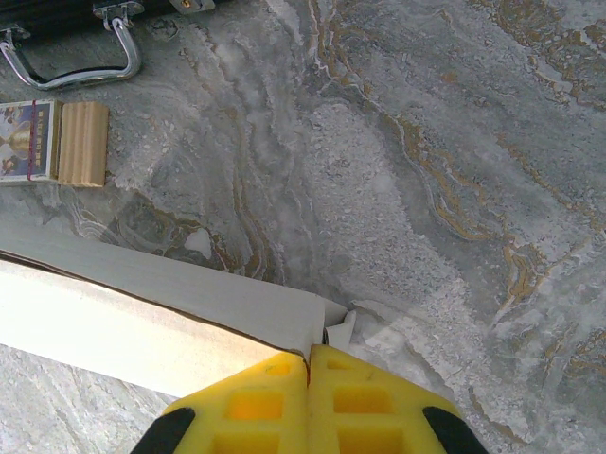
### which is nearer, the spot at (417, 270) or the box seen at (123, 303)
The box seen at (123, 303)

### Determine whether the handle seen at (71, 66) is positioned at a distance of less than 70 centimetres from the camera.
Yes

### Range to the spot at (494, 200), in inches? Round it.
8 inches

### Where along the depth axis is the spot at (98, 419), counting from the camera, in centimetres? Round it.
26 centimetres

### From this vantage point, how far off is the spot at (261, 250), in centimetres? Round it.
24 centimetres

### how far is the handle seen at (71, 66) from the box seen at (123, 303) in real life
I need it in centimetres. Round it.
26 centimetres

